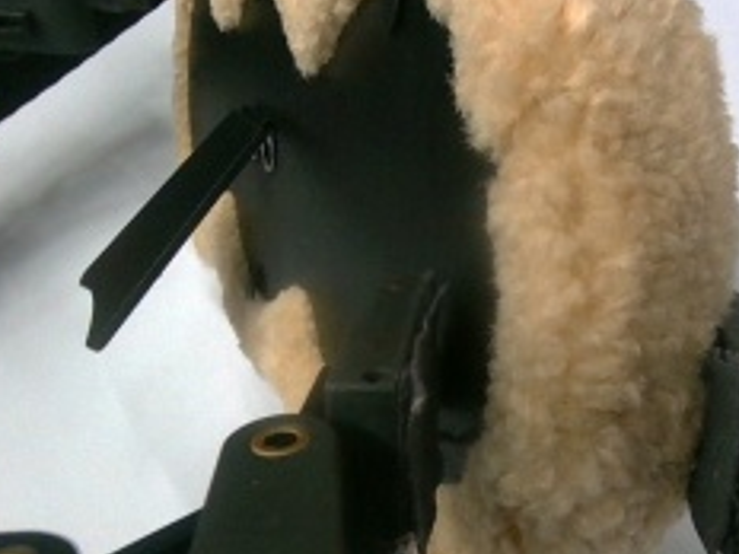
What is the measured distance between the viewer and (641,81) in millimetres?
69

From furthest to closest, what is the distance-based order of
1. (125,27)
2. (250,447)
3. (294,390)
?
1. (125,27)
2. (294,390)
3. (250,447)

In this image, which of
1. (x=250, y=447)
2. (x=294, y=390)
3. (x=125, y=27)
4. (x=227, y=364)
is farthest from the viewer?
(x=125, y=27)

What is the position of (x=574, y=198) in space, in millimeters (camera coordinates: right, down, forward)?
(22, -8, 72)

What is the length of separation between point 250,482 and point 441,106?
52mm

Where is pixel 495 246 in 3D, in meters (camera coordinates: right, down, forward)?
(0.015, -0.004, 0.082)

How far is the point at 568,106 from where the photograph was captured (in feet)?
0.231

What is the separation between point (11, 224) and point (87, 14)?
0.565 ft

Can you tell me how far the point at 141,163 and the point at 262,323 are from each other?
0.702ft

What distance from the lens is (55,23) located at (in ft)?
0.907

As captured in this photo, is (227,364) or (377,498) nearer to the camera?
(377,498)

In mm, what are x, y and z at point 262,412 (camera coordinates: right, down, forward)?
(-35, 46, 241)

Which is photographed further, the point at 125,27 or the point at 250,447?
the point at 125,27

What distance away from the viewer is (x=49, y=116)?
1.594 feet

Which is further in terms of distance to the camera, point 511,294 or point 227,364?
point 227,364

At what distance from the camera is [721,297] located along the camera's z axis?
77mm

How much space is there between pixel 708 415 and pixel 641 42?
4.4 centimetres

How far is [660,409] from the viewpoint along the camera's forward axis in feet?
0.253

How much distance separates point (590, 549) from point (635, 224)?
0.040m

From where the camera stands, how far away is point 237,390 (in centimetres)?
25.4

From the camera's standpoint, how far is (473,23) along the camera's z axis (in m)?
0.074

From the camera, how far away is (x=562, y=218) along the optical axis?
7.3cm

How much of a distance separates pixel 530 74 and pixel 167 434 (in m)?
0.218
